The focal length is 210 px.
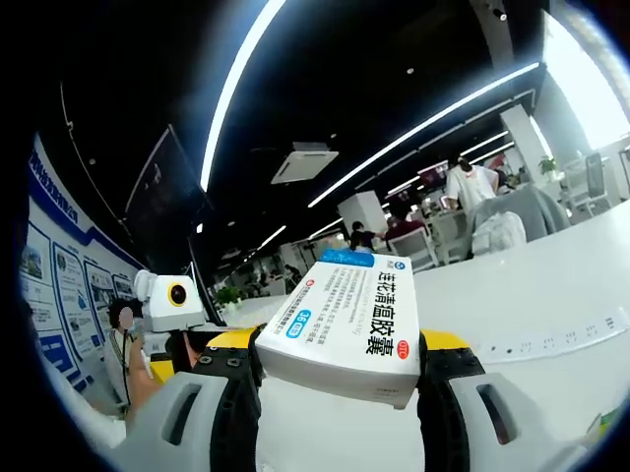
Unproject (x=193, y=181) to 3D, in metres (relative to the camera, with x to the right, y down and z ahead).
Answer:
(-0.445, -0.183, 0.525)

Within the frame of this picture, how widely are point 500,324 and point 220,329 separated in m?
0.47

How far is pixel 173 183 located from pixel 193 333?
0.60 metres

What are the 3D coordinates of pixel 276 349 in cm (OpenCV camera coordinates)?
(-2.7, 5.0, 8.3)

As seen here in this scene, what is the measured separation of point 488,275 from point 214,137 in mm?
2460

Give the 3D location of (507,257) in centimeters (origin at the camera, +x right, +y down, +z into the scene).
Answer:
(61.1, 6.2, 55.7)

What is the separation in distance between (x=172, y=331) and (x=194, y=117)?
235.2 cm

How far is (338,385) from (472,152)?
6476 millimetres

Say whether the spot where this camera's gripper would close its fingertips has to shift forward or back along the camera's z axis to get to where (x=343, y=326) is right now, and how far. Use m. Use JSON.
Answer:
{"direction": "back", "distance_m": 0.029}

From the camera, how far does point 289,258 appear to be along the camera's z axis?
5258 mm

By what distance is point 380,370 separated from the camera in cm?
7.4

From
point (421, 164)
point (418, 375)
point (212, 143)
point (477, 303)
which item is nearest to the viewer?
point (418, 375)

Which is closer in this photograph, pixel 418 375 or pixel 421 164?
pixel 418 375

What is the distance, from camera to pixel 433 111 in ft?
10.07

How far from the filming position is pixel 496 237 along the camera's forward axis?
74.3 centimetres

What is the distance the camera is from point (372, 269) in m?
0.15

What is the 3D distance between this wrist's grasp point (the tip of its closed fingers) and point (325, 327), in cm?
3.5

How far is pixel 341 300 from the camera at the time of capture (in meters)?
0.12

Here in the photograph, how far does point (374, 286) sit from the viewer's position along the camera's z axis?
0.13 m

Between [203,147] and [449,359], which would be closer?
[449,359]

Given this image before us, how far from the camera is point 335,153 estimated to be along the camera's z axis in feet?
10.81

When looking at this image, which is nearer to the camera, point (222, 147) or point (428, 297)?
point (428, 297)

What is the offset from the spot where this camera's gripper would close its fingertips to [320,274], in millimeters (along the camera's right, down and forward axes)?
(-22, -31, 16)

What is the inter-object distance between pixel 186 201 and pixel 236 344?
0.68 meters

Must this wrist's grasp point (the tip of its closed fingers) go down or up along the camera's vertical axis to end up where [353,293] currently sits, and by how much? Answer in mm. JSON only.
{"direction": "up", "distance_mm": 23}

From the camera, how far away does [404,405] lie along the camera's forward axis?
7.7cm

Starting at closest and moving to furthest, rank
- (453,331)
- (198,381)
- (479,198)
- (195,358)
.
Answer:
(198,381), (195,358), (453,331), (479,198)
